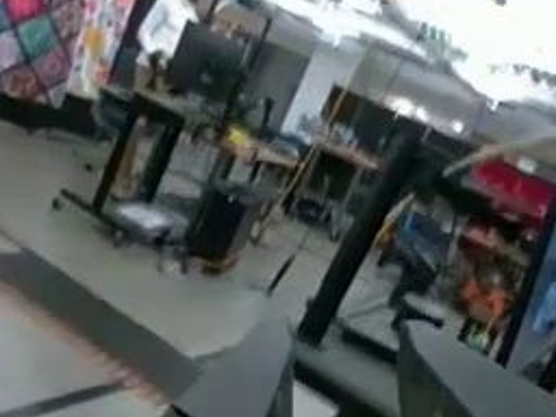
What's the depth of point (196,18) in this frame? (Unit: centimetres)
483.3 cm
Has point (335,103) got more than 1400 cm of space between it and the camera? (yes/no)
no
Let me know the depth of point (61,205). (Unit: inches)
192.9 in
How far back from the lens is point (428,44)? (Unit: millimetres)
5484 mm
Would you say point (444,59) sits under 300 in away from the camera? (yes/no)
yes
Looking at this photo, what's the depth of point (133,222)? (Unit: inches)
184.3 in
